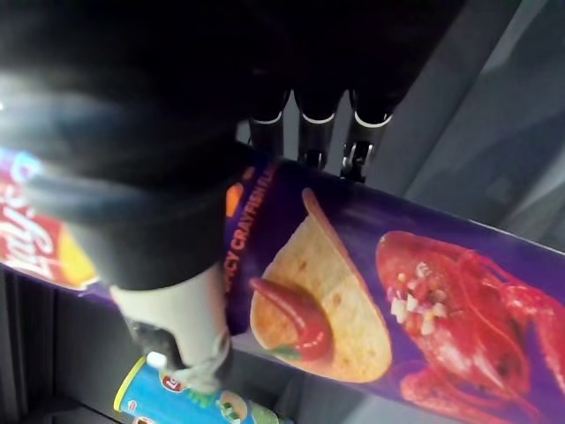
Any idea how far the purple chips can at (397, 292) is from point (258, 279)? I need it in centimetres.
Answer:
4.5 centimetres
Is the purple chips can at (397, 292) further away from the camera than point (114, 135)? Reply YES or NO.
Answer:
YES
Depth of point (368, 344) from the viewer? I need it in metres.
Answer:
0.088 metres
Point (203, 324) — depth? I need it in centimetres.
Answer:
7.2 centimetres
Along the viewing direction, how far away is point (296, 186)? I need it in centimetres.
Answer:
9.2 centimetres
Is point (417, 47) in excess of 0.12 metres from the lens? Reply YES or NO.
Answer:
NO
